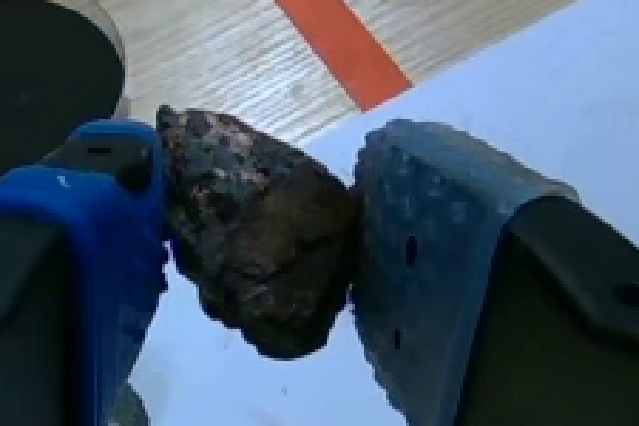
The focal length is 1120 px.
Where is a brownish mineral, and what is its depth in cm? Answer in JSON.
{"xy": [259, 217], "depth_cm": 12.6}
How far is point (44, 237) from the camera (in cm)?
10.6
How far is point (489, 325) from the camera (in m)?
0.107
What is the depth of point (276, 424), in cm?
31.1
